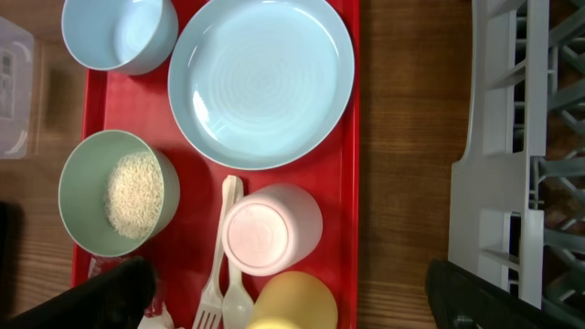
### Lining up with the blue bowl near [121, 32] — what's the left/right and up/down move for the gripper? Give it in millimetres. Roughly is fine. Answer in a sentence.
The lateral and vertical move bringing the gripper in line with the blue bowl near [121, 32] is 198 mm to the left and 68 mm up.

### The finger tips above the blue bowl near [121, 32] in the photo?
No.

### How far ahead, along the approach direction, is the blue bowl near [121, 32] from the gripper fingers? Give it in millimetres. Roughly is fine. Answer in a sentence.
Along the gripper's pointing direction, the blue bowl near [121, 32] lies ahead of the fingertips by 300 mm.

